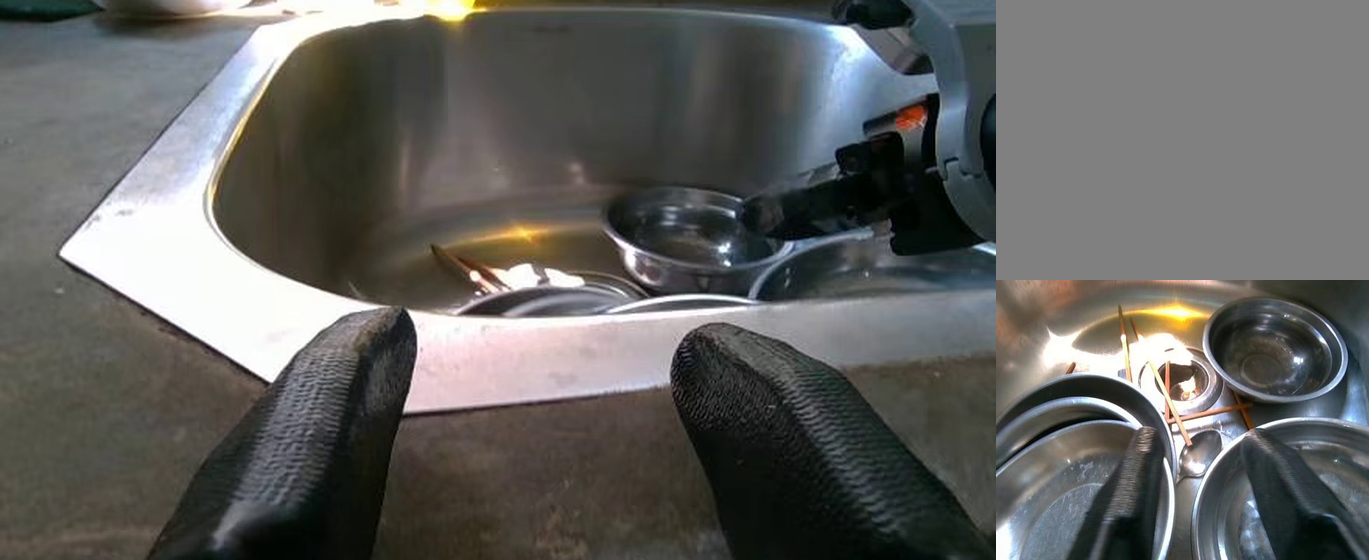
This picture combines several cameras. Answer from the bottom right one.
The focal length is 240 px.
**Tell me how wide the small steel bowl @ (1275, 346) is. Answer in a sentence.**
The physical width of the small steel bowl @ (1275, 346) comes out to 6.3 inches.

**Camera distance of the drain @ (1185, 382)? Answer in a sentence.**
From where the picture was taken, the drain @ (1185, 382) is about 12.4 inches away.

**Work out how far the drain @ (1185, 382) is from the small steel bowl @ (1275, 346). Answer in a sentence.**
As the crow flies, the drain @ (1185, 382) to the small steel bowl @ (1275, 346) is 5.0 inches.

